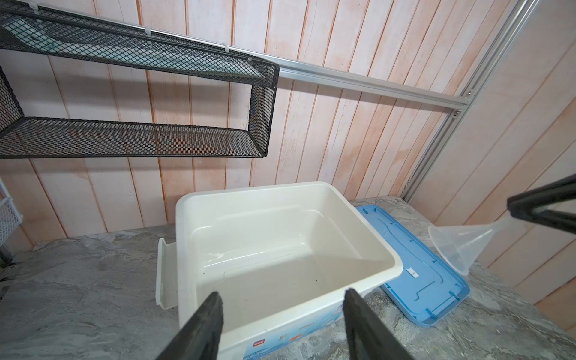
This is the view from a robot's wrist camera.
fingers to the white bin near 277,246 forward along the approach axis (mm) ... 324
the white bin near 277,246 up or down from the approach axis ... down
